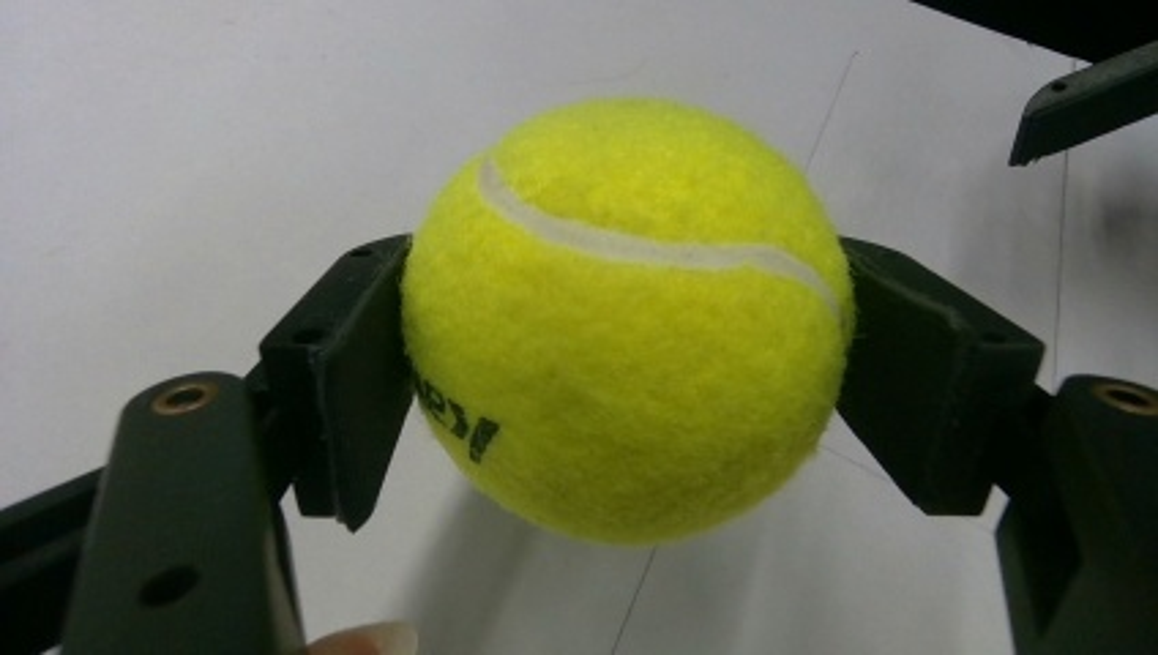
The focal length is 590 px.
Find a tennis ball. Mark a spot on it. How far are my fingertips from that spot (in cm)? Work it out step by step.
Where the fingertips would meet: at (631, 338), depth ≈ 11.2 cm
Tennis ball: at (629, 290), depth ≈ 7.2 cm
Ahead = object depth − fingertip depth = 7.2 − 11.2 = -4.0 cm
Right of the fingertips ≈ -0.4 cm
Down from the fingertips ≈ -0.6 cm
Total distance = √(ahead² + right² + down²) = √((-4.0)² + (-0.4)² + (-0.6)²) = 4.1 cm
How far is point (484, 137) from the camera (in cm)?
20.2
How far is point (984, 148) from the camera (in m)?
0.238
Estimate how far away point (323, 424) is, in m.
0.076
